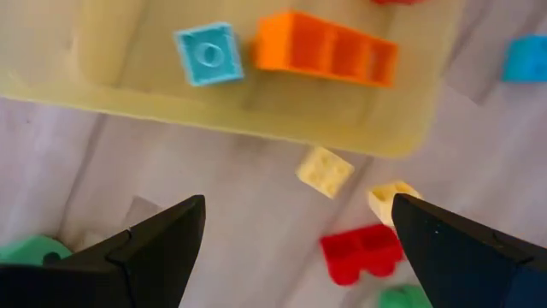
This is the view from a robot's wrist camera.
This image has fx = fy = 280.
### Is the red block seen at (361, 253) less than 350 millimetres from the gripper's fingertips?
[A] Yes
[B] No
[A] Yes

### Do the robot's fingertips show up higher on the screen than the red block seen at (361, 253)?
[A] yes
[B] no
[A] yes

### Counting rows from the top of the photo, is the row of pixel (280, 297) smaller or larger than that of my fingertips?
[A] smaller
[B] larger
[B] larger

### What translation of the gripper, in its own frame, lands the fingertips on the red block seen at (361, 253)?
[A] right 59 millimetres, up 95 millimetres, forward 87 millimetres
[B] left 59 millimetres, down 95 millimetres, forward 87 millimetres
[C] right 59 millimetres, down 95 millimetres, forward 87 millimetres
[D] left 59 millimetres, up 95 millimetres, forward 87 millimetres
[C] right 59 millimetres, down 95 millimetres, forward 87 millimetres

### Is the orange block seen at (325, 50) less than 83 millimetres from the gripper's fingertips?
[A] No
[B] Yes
[A] No

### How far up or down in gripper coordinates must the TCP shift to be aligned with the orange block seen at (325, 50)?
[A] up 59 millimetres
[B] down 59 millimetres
[A] up 59 millimetres

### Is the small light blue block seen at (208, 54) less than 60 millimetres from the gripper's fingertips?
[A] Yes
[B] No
[B] No

